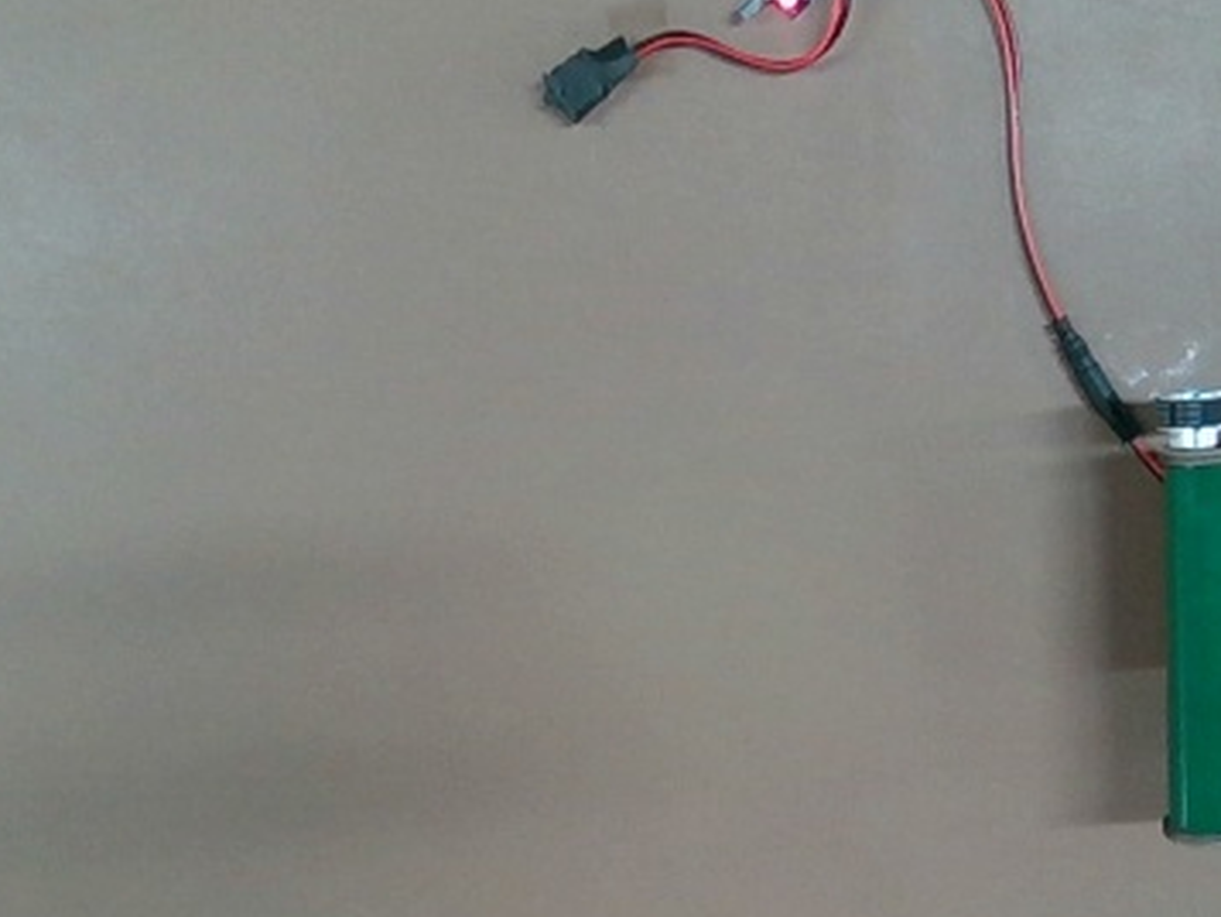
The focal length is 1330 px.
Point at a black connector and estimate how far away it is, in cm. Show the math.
Position in the image: (589, 73)
Edges: (553, 105), (627, 45)
Size in pixels = sqrt((627 - 553)^2 + (105 - 45)^2) = 95 px
Actual size ≈ 3.8 cm
Depth = focal length * actual size / size in pixels = 1330 * 3.8 / 95 = 53.2 cm
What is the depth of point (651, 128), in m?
0.541
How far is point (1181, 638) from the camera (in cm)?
51.5
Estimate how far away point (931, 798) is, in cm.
60.1
